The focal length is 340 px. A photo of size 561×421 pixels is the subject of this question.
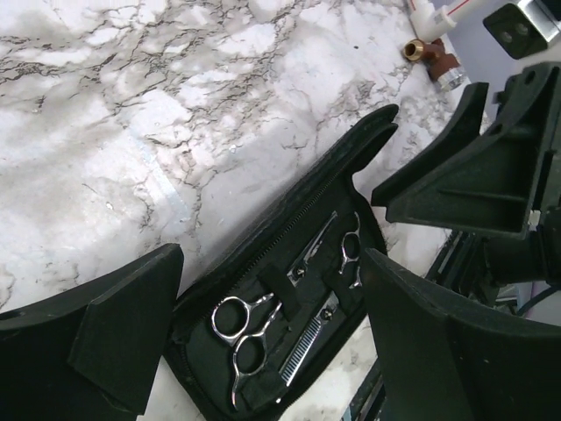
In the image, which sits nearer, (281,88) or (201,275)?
(201,275)

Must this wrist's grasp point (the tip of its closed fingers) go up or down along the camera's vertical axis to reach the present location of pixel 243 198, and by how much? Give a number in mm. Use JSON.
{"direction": "up", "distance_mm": 31}

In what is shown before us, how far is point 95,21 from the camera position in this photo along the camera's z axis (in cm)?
21.7

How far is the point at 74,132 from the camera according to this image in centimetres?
19.4

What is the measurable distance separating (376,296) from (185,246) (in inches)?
5.22

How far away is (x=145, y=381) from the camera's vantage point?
11.4 centimetres

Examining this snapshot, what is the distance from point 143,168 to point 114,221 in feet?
0.125

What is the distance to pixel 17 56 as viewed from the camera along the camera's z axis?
0.611ft

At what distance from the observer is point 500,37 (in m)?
0.245

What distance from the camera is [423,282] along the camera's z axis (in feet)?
0.341

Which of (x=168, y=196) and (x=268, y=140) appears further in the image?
(x=268, y=140)

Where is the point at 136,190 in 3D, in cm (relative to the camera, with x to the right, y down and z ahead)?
(-8.9, -1.5, 20.8)

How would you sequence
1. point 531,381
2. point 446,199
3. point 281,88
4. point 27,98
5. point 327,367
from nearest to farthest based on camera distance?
point 531,381 < point 27,98 < point 446,199 < point 327,367 < point 281,88

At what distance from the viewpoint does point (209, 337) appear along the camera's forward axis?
0.207 metres

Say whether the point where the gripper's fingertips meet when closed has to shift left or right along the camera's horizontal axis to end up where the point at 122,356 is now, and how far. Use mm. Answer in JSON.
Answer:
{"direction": "left", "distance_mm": 40}

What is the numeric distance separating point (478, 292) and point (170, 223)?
0.380 meters

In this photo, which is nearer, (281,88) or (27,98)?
(27,98)

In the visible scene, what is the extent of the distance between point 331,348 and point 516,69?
1.917ft

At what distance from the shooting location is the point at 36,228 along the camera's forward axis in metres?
0.173

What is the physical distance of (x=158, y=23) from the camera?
24.5 cm

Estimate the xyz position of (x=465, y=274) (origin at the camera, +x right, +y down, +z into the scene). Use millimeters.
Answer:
(220, 71, 410)

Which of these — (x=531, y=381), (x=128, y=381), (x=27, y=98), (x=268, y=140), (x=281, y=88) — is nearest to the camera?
(x=531, y=381)

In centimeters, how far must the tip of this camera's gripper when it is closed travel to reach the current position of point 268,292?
9.7

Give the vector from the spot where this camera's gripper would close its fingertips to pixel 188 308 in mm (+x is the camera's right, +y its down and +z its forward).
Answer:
(-47, 34, 44)

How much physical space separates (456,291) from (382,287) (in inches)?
12.81

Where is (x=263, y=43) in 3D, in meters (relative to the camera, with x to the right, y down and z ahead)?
(-0.017, -0.153, 0.305)

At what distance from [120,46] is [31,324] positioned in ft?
0.705
